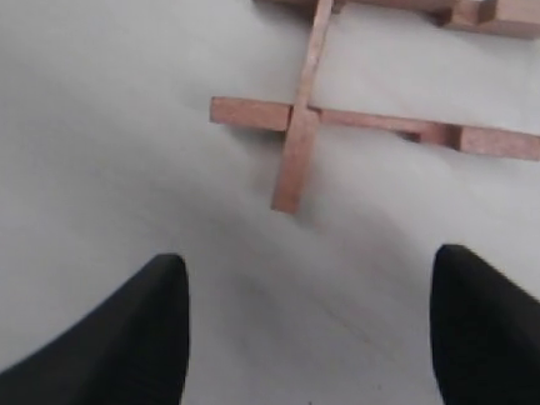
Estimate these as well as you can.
Question: What distance separates the spot at 380,299 from the camera (centimeters)?
Answer: 16.6

Question: Next: the table seen at 38,64 or the wooden lattice puzzle seen at 315,53, which is closer to the camera?
Answer: wooden lattice puzzle

Question: Distance, the wooden lattice puzzle seen at 315,53 to the table seen at 38,64 (centimeters)?
Answer: 7.6

